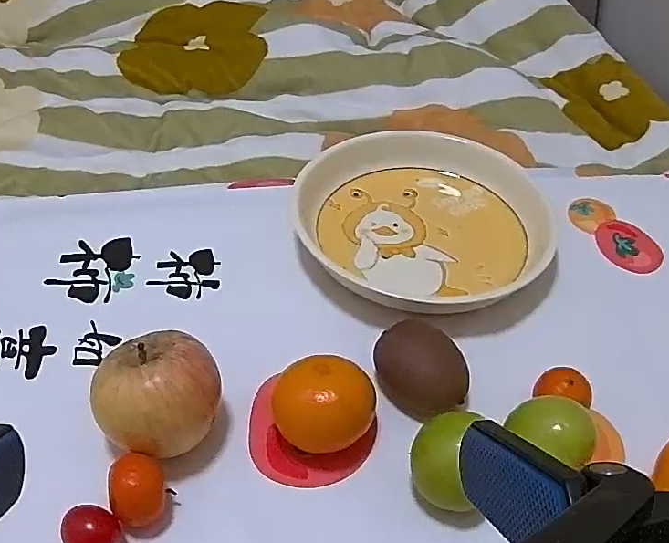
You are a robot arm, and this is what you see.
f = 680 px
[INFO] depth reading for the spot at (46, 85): 1011 mm
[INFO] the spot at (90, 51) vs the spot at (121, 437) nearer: the spot at (121, 437)
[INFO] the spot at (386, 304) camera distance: 447 mm
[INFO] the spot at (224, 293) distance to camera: 473 mm
